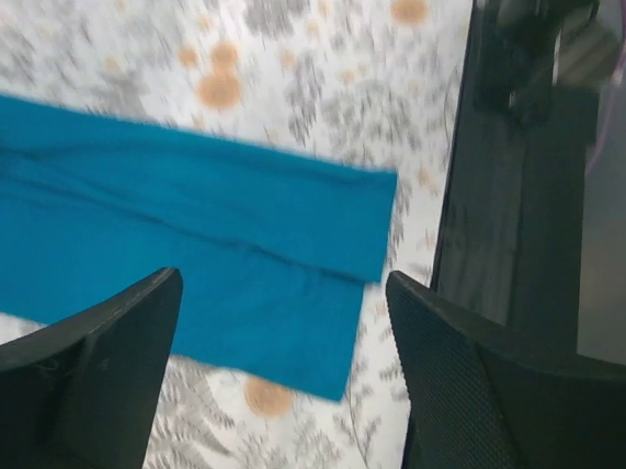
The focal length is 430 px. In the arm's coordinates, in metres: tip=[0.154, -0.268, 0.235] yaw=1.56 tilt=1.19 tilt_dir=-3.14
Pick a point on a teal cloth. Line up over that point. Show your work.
Teal cloth: at (67, 205)
Spot straight below the gripper: (289, 328)
Gap right in the picture: about -0.209 m
Gap up in the picture: about 0.110 m
Picture right, in the arm's axes = (cos(yaw), sin(yaw)) = (cos(1.56), sin(1.56)) = (0.011, 1.000)
Picture up, in the arm's axes = (-sin(yaw), cos(yaw)) = (-1.000, 0.011)
Move = gap right * picture right + gap up * picture up = -0.209 * (0.011, 1.000) + 0.110 * (-1.000, 0.011) = (-0.112, -0.208) m
New position = tip + move = (0.154, -0.268) + (-0.112, -0.208) = (0.042, -0.476) m
Length of the move = sqrt((-0.112)^2 + (-0.208)^2) = 0.236 m
Lined up to begin with (within 0.02 m)? 0.236 >= 0.02, so no
